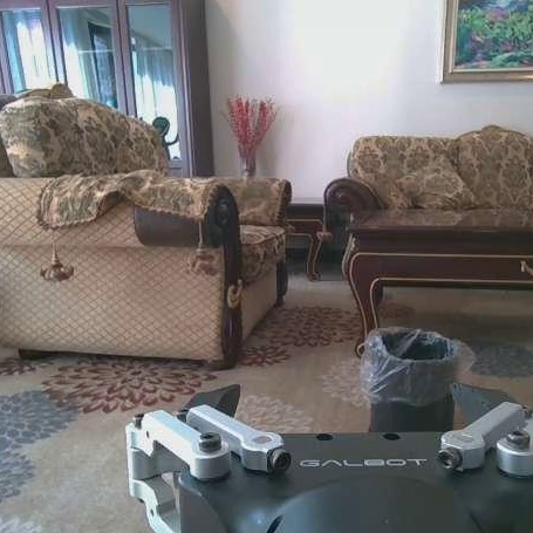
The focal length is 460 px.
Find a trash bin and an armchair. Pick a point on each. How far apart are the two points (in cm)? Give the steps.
Trash bin: pixel (409, 363), depth ≈ 108.4 cm
Armchair: pixel (164, 284), depth ≈ 159.2 cm
Gap in the image plane ≈ 77.4 cm
Depth gap = 159.2 − 108.4 = 50.8 cm
Distance = √(gap in the image plane² + depth gap²) = √(77.4² + 50.8²) = 92.6 cm
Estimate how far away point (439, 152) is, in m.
3.252
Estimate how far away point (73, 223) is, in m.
1.411
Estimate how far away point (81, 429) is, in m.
1.279
